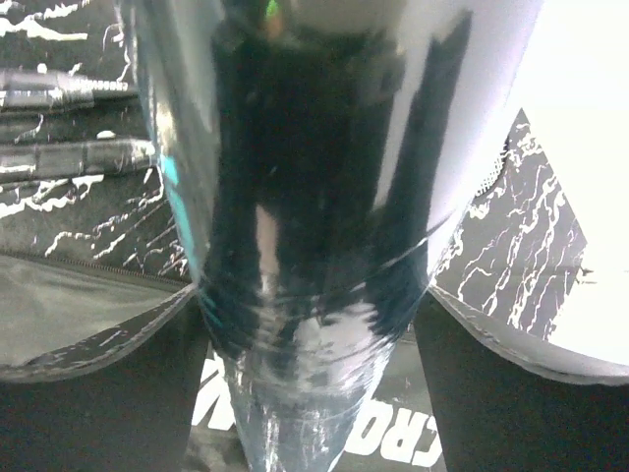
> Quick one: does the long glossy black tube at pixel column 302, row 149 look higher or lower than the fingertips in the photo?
higher
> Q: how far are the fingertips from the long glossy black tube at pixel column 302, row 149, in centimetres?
9.2 centimetres
